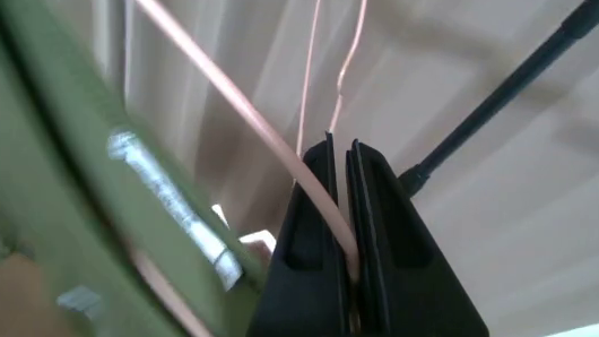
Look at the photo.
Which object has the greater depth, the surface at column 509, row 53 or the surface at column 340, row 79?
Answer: the surface at column 340, row 79
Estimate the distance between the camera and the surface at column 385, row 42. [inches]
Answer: around 23.7 in
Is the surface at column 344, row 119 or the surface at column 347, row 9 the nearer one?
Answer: the surface at column 347, row 9
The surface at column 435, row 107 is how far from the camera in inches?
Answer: around 26.7 in
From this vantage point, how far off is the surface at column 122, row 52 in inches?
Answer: around 30.9 in
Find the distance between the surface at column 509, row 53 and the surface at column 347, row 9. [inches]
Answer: around 10.5 in
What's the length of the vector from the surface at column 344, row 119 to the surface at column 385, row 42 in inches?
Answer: around 7.7 in
